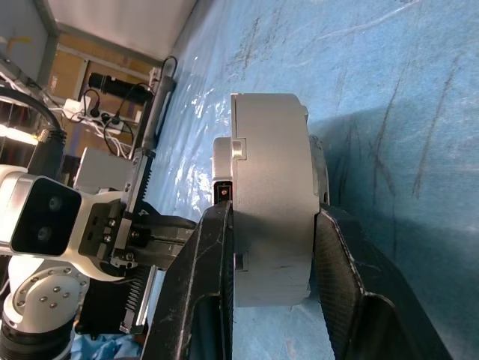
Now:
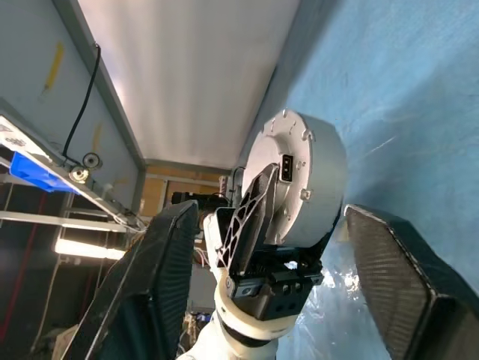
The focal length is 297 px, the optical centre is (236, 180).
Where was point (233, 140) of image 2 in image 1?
[167, 24]
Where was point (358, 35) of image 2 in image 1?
out of view
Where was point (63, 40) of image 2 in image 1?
out of view
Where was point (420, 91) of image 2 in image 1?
out of view
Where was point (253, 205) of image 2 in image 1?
moved
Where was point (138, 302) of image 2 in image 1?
on the gripper
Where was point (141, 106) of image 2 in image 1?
out of view
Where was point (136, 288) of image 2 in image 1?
on the gripper
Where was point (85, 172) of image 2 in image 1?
out of view
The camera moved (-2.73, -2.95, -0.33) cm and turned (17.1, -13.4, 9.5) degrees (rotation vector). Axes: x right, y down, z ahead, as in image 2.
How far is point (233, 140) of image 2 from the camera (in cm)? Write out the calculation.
Match in image 1: (167, 24)
Lens distortion: small
Without the rotation = (167, 24) rotated by (-17.1, 13.4, -9.5) degrees = (226, 133)
Parallax in x = 226 − 233 = -7 px, too small to triangulate
Estimated depth ≈ 110.0 cm
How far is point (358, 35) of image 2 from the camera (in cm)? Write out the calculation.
Match in image 1: out of view, so can't triangulate
Estimated depth ≈ 28.5 cm
